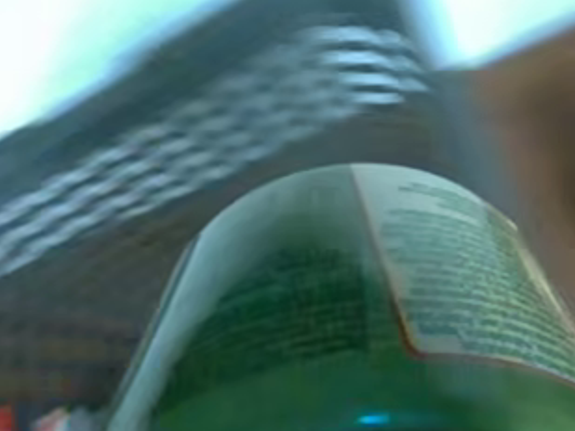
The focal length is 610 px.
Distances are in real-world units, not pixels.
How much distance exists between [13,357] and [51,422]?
0.060 meters

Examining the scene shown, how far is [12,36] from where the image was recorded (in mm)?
502

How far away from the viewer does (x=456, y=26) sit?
0.543m

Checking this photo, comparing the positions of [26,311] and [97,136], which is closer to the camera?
[97,136]

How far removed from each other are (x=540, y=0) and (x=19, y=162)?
0.446m

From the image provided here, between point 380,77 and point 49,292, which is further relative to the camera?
point 49,292

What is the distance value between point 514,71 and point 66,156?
40.7 centimetres

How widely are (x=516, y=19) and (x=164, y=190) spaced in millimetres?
353

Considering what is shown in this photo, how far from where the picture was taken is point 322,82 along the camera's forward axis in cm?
44.1

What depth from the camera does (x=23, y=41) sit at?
1.667 ft

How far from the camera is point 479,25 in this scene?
1.784 feet

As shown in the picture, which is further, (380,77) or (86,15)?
(86,15)

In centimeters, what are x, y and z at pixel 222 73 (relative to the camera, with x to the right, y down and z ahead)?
(-4.1, -9.4, 41.5)

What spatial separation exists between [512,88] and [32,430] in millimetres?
509

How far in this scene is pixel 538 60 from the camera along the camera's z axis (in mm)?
562

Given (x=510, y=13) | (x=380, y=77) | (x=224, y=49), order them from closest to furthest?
1. (x=224, y=49)
2. (x=380, y=77)
3. (x=510, y=13)

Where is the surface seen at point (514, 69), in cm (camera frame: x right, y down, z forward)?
(22.5, -14.5, 57.1)

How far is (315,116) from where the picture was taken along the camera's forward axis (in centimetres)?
46.1

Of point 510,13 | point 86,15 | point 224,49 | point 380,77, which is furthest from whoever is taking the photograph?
point 510,13

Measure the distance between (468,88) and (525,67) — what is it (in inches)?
2.36

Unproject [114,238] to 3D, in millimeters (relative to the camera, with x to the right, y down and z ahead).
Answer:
(-142, 20, 543)

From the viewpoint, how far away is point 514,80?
568 mm

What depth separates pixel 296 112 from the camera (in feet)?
1.496
